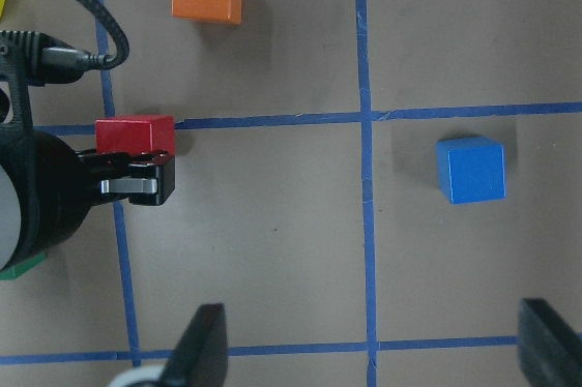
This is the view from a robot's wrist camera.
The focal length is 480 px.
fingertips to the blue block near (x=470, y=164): Right: 10.6 cm / up: 1.2 cm / forward: 25.8 cm
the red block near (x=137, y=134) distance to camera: 40.0 cm
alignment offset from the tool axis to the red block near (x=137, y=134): Left: 17.7 cm / up: 4.0 cm
